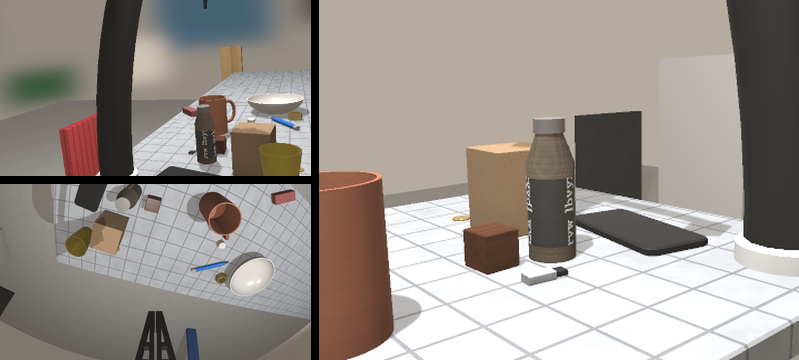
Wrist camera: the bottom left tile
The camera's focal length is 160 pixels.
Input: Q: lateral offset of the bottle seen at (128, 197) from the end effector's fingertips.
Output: left 52 mm
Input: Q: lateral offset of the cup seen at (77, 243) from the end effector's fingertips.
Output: left 243 mm
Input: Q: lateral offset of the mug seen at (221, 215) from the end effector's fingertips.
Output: right 190 mm
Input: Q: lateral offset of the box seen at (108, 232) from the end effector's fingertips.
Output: left 112 mm
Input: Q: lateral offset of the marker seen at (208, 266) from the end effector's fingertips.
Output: right 185 mm
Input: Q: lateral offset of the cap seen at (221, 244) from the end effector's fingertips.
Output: right 204 mm
